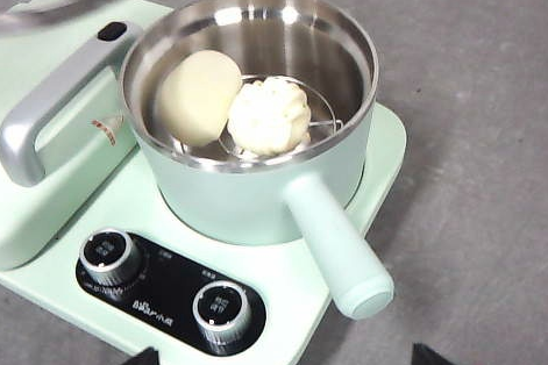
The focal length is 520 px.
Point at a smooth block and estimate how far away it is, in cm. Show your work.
Position in the image: (198, 97)
Endpoints: (169, 130), (235, 64)
Size in the image = √((235 − 169)² + (130 − 64)²) = 93 px
True size ≈ 6.4 cm
Distance = focal length × true size / size in the image = 520 × 6.4 / 93 = 35.8 cm
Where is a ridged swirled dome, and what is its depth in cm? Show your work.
Position in the image: (270, 115)
Endpoints: (228, 117), (311, 117)
Size in the image = 311 − 228 = 83 px
True size ≈ 5.4 cm
Distance = focal length × true size / size in the image = 520 × 5.4 / 83 = 33.8 cm
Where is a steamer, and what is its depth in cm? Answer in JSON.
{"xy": [251, 187], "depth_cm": 29.5}
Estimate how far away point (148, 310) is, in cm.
32.7
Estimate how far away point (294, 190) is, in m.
0.297
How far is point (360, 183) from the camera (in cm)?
37.7
